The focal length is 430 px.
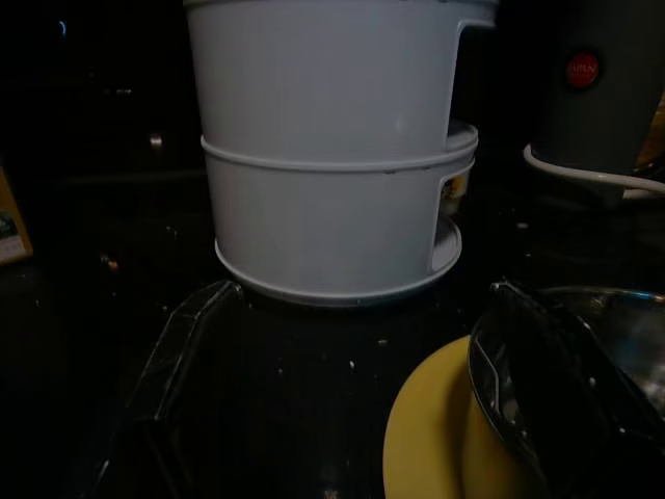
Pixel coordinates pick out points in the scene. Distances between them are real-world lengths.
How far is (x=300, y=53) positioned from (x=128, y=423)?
0.224 meters

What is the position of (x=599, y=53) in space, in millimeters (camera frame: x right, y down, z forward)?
(271, -201, 441)

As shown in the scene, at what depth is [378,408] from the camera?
9.18 inches

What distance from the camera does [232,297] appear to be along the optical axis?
4.05 inches

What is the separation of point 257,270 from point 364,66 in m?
0.164

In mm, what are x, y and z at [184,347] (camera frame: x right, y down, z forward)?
(-28, 18, 76)

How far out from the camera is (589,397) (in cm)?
6.8

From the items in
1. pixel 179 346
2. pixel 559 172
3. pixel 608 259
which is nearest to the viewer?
pixel 179 346

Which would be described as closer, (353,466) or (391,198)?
(353,466)

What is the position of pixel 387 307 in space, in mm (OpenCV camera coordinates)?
(37, 45, 319)

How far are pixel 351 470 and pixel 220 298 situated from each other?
13.9cm

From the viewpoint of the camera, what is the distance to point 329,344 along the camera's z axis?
0.279 metres

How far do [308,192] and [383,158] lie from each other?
0.175 feet

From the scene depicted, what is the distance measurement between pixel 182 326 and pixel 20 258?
0.367m

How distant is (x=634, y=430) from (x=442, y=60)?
0.808 ft

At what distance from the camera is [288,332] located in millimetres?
288

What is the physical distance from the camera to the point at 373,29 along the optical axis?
0.239m

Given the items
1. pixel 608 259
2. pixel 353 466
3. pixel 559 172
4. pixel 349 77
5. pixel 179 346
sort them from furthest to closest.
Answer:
1. pixel 559 172
2. pixel 608 259
3. pixel 349 77
4. pixel 353 466
5. pixel 179 346

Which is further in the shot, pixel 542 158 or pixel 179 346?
pixel 542 158

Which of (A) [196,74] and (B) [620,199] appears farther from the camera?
(B) [620,199]

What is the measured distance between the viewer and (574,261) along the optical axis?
0.376 meters

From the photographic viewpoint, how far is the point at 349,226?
0.944ft

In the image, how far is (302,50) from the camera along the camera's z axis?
240 mm
